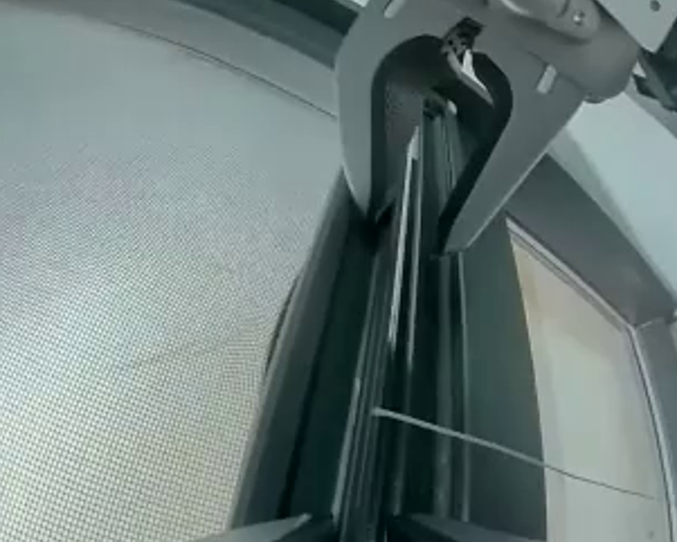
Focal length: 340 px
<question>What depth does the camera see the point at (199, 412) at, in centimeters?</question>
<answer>15.7 cm</answer>
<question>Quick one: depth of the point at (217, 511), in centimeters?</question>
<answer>13.1 cm</answer>
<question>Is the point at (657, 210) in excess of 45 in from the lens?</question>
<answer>no</answer>
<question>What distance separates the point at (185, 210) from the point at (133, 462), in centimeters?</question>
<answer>16.7 cm</answer>
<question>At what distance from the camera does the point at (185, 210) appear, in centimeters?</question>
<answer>23.4 cm</answer>
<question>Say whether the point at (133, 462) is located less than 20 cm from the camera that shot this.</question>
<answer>yes</answer>
